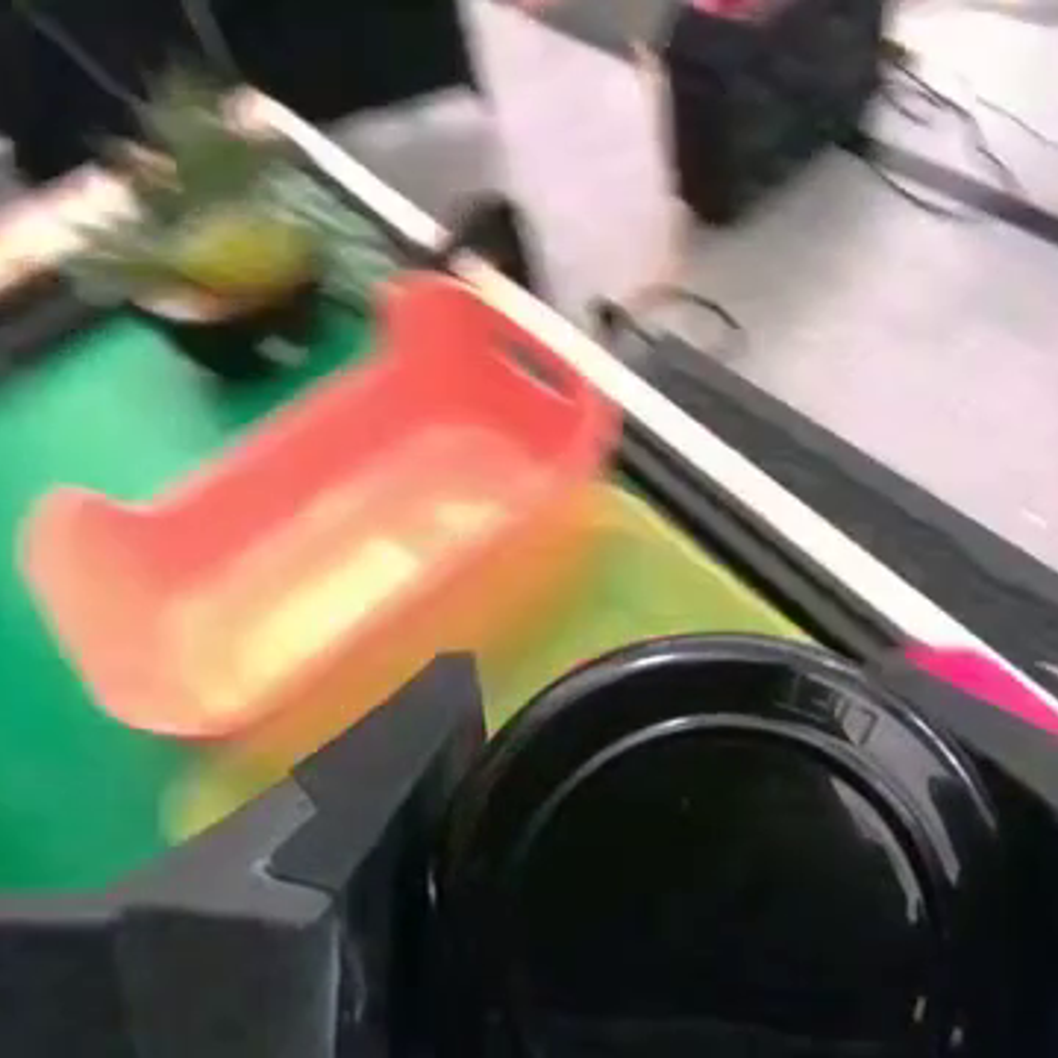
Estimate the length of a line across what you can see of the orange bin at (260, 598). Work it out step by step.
Actual size: about 20.6 cm
Opposite edges: (89, 684), (583, 381)
Size in the image = sqrt((583 - 89)^2 + (684 - 381)^2) = 580 px
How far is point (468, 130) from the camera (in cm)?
229.5
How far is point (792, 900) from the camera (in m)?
0.073
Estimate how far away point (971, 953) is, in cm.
7.3
